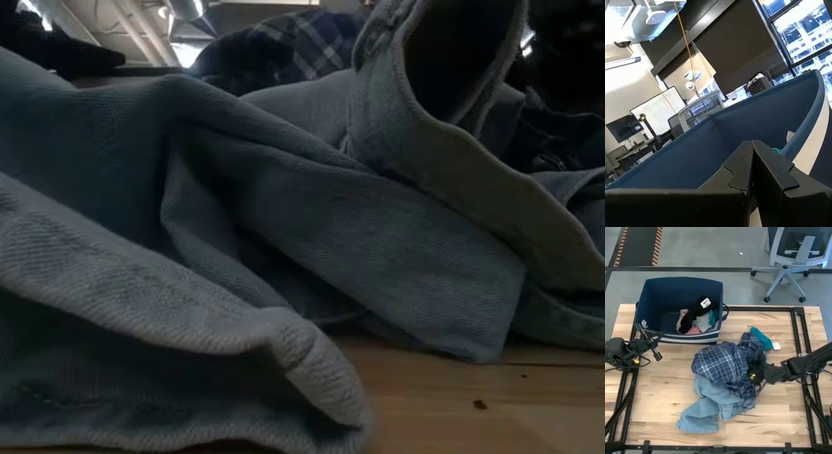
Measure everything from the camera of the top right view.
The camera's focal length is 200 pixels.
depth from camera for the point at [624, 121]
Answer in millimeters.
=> 2075 millimeters
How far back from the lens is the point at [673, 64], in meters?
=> 2.77 meters
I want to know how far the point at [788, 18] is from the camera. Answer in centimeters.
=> 213 centimeters
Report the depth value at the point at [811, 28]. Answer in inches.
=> 82 inches
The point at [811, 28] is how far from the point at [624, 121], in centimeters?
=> 214 centimeters
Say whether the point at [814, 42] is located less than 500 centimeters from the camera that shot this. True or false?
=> True
